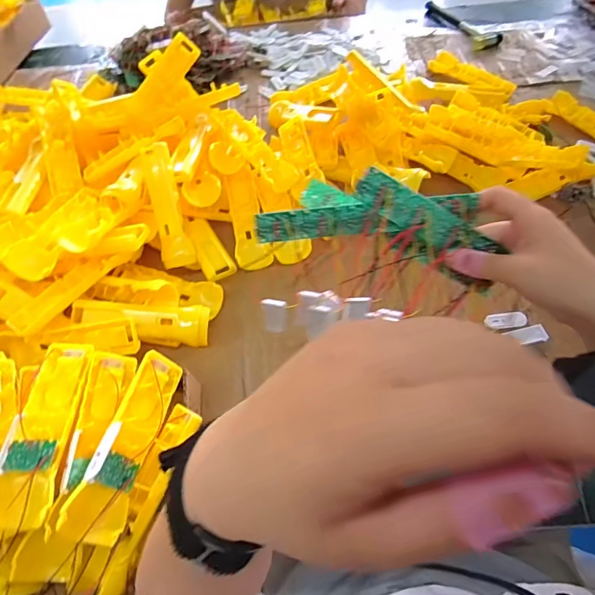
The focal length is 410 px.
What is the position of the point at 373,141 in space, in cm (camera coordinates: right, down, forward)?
(11.2, -22.9, 60.4)

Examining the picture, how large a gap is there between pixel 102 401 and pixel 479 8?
3.640 feet

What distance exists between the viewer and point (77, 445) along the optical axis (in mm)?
359

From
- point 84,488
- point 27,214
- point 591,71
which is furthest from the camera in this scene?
point 591,71

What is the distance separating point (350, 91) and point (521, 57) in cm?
44.5

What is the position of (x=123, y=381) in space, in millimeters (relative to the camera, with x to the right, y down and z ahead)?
(-176, 85, 413)

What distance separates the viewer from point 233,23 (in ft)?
3.432

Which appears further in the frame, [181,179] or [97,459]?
[181,179]

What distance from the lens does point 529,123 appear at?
686 millimetres

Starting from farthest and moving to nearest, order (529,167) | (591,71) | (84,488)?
(591,71), (529,167), (84,488)

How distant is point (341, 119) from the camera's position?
0.631 meters

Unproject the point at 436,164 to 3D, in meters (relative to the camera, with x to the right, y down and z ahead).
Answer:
(0.205, -0.195, 0.603)

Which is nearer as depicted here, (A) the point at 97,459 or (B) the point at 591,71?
(A) the point at 97,459

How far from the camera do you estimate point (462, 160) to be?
24.83 inches

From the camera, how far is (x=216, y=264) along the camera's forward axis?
54.6 cm

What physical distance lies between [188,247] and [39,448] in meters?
0.294

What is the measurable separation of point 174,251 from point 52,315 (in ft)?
0.536

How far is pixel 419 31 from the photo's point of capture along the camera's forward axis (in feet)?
2.948

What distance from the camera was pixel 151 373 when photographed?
0.404 m

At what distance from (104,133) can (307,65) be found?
409 mm

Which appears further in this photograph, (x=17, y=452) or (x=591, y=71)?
(x=591, y=71)

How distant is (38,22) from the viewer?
1002 mm

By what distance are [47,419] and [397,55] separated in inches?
34.68
